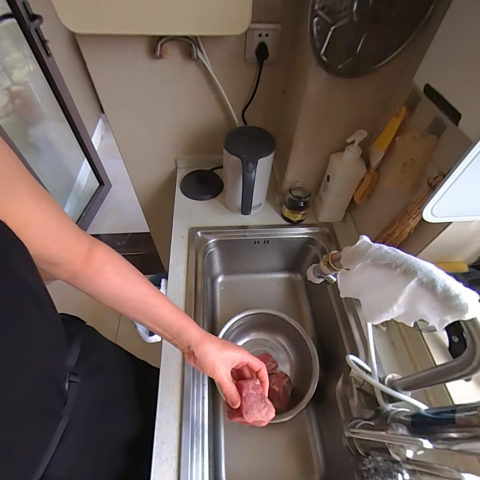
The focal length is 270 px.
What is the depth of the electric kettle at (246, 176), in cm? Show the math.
Edge pixels: (246, 125), (246, 215)
Real size: about 24.6 cm
Apparent size = 215 - 125 = 90 px
Depth = focal length * real size / apparent size = 270 * 24.6 / 90 = 73.8 cm
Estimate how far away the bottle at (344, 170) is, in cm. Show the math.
Edge pixels: (360, 129), (327, 222)
Real size: about 26.4 cm
Apparent size = sqrt((360 - 327)^2 + (222 - 129)^2) = 99 px
Depth = focal length * real size / apparent size = 270 * 26.4 / 99 = 72.0 cm
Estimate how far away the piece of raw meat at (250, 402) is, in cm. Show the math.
Edge pixels: (255, 378), (255, 425)
Real size: about 6.9 cm
Apparent size = 425 - 378 = 47 px
Depth = focal length * real size / apparent size = 270 * 6.9 / 47 = 39.6 cm
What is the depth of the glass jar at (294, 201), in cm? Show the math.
Edge pixels: (302, 185), (289, 222)
Real size: about 11.5 cm
Apparent size = sqrt((302 - 289)^2 + (222 - 185)^2) = 39 px
Depth = focal length * real size / apparent size = 270 * 11.5 / 39 = 79.6 cm
